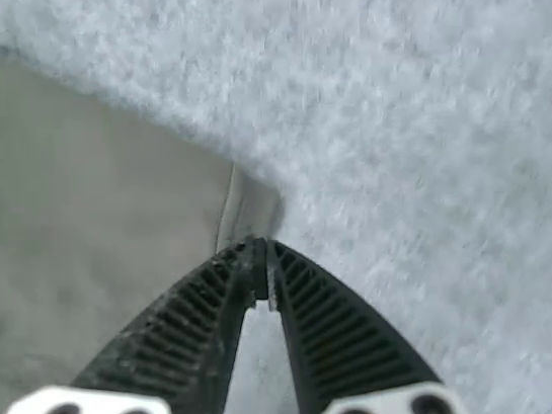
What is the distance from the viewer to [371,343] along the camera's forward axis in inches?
3.65

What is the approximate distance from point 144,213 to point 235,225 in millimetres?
43

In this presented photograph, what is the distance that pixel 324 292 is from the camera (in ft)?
0.360

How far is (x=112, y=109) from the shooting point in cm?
20.5

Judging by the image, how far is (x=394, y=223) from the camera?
23.7cm

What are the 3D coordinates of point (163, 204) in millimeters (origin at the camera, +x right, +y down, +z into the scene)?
(-53, -1, 218)

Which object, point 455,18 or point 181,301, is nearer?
point 181,301

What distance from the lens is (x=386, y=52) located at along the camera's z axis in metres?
0.213

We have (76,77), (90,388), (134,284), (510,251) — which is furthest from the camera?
(510,251)

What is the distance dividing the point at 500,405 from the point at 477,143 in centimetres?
16.2

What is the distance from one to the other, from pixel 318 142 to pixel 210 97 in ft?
0.180

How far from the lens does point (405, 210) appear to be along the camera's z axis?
0.236 m

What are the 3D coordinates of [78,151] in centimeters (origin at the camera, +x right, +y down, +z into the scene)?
(-8.9, -2.5, 20.7)

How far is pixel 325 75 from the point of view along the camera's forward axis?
0.696ft

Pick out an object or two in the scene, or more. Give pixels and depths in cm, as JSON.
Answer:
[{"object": "shirt", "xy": [72, 168], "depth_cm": 20.8}]

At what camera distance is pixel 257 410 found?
0.841 feet

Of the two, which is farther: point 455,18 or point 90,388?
point 455,18

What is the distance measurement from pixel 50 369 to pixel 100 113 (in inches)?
5.16
